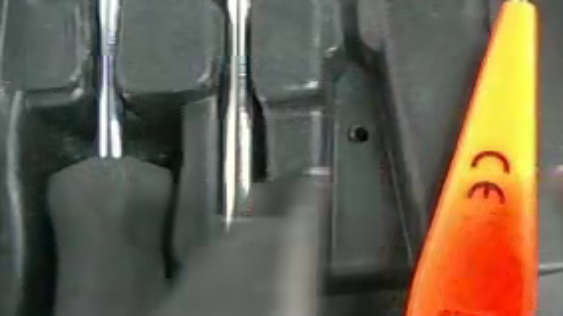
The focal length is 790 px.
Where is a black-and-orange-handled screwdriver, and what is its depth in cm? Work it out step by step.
Pixel: (112, 199)
Edges: (50, 181), (171, 189)
Span in pixels = sqrt((171 - 50)^2 + (189 - 181)^2) = 121 px
Physical span: about 1.9 cm
Distance = focal length * physical span / span in pixels = 790 * 1.9 / 121 = 12.4 cm
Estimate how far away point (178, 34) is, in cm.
13.2
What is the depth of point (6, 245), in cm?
12.0
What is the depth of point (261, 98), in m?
0.129
